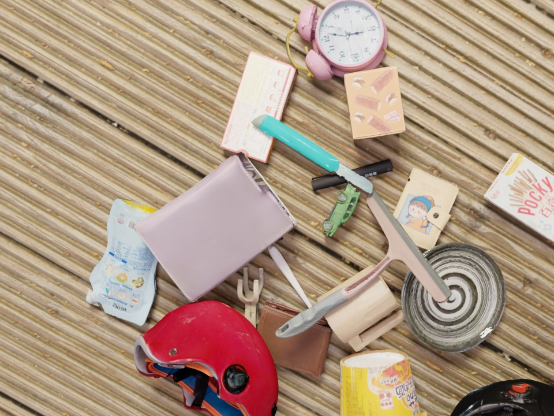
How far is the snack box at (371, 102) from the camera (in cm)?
79.5
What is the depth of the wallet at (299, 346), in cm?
86.3
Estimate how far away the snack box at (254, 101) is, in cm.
82.9
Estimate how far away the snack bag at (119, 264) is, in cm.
85.5
